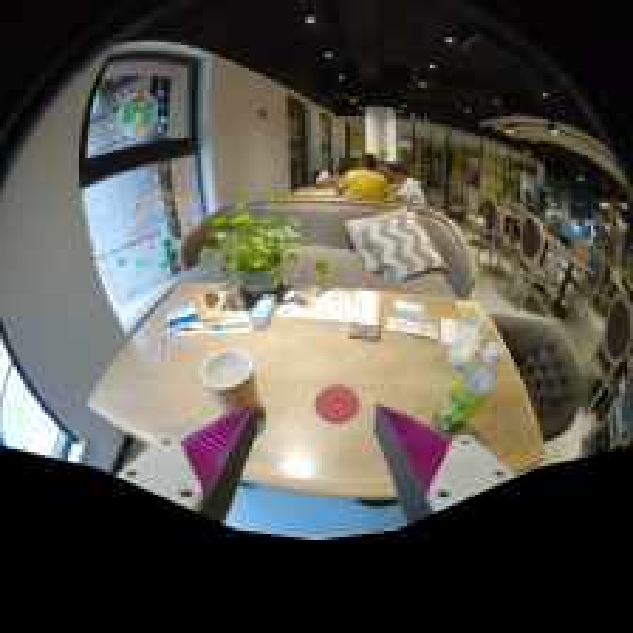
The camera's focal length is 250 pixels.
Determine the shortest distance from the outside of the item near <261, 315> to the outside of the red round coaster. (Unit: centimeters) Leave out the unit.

25.1

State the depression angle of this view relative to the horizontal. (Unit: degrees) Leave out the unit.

38

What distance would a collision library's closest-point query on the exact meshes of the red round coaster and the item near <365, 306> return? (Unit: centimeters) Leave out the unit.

16.5

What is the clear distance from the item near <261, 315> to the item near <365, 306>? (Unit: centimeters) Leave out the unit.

21.7

